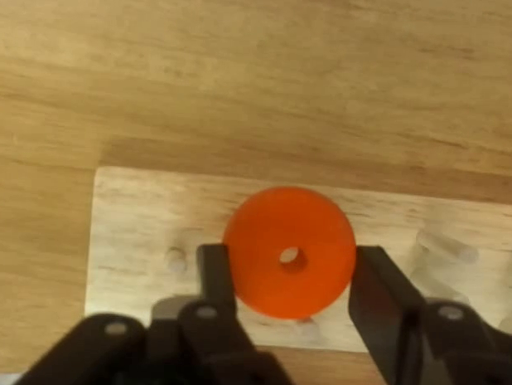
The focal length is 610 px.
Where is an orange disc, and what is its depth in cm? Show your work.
Location: (289, 213)
Endpoints: (259, 316), (316, 192)
Size in pixels = sqrt((316 - 259)**2 + (316 - 192)**2) = 136 px
Physical size ~ 3.7 cm
Distance from the camera = focal length * physical size / size in pixels = 610 * 3.7 / 136 = 16.6 cm
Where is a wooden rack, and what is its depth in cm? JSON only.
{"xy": [144, 203], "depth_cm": 18.7}
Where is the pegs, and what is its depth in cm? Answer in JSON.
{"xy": [447, 245], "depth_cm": 19.1}
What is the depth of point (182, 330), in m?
0.12
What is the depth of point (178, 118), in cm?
19.6
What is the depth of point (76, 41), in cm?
19.0
